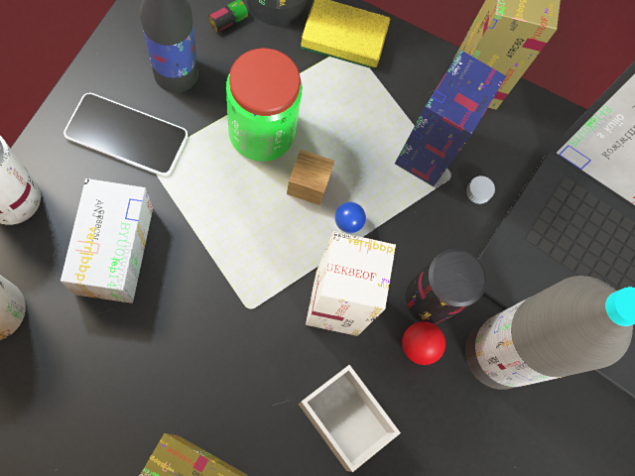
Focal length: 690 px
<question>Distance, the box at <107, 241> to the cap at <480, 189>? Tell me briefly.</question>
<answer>Close to 478 millimeters.</answer>
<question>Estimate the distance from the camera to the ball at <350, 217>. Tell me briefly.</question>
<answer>Close to 859 millimeters.</answer>
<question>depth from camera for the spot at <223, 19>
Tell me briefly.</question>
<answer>Estimated at 942 millimeters.</answer>
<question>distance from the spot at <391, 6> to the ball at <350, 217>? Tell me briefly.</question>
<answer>It comes to 1429 millimeters.</answer>
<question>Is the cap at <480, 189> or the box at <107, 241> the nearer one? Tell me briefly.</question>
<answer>Should be the box.</answer>
